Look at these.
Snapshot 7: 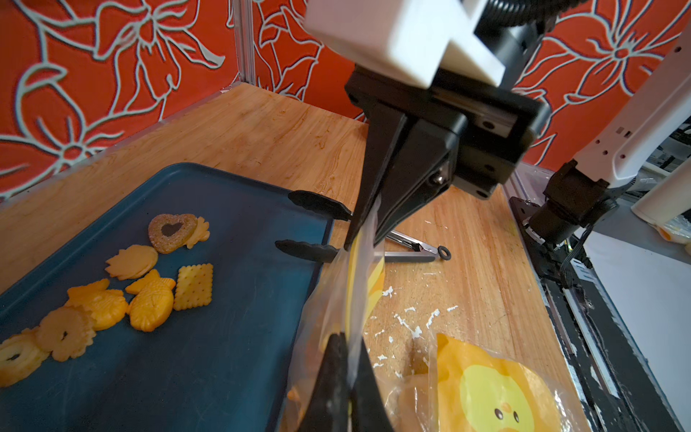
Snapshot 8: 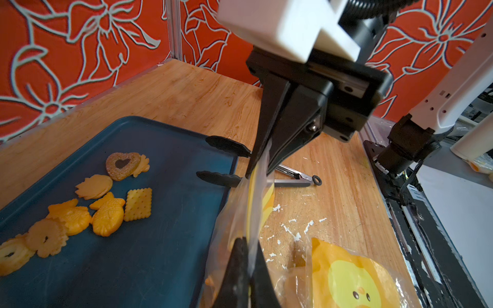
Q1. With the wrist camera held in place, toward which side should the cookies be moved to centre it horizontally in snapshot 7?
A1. right

